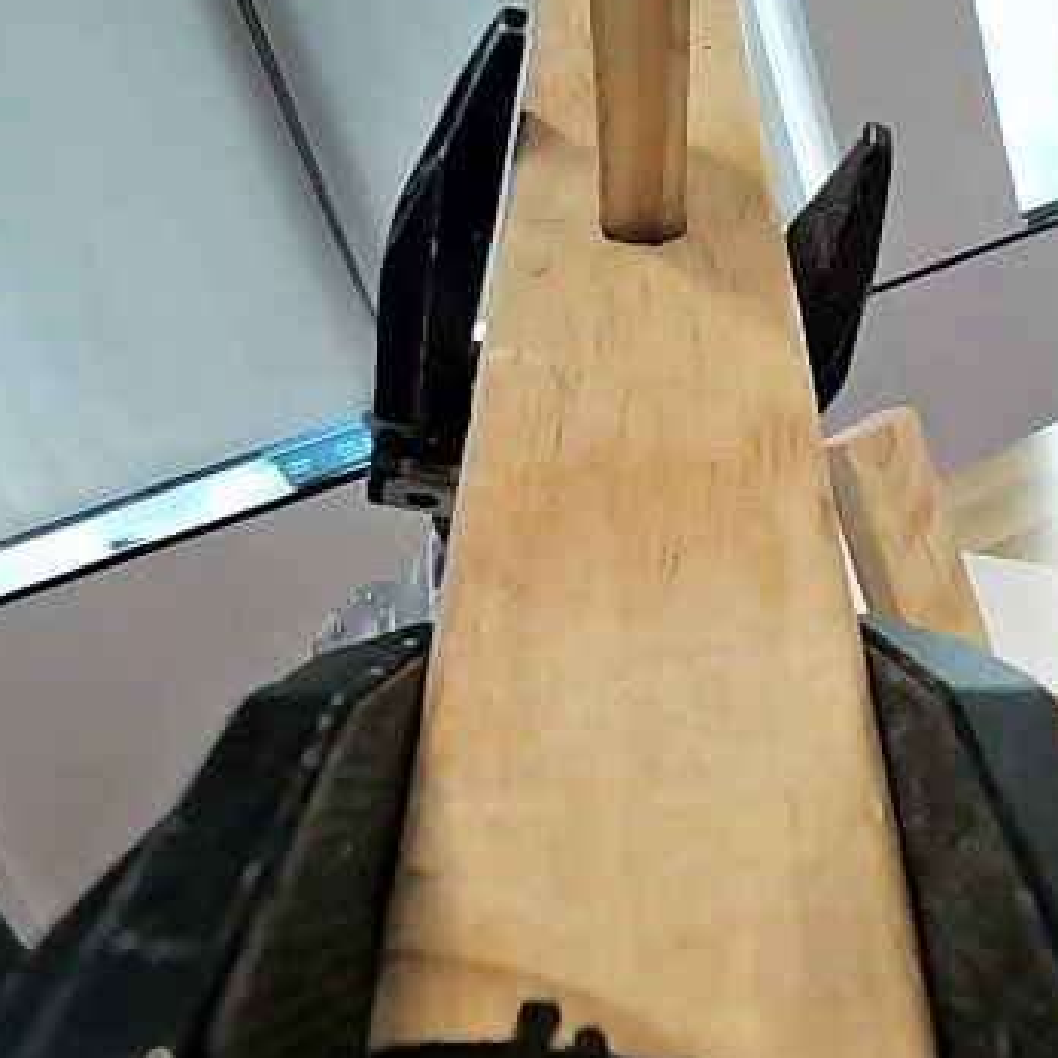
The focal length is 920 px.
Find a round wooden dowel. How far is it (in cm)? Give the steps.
Pixel: (639, 4)
Endpoints: (594, 48), (688, 48)
Span in the image = 688 - 594 = 94 px
True span: about 1.1 cm
Distance from the camera = focal length * true span / span in the image = 920 * 1.1 / 94 = 10.8 cm
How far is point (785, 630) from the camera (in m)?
0.089
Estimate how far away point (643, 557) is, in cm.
9.5
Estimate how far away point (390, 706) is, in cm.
8.0
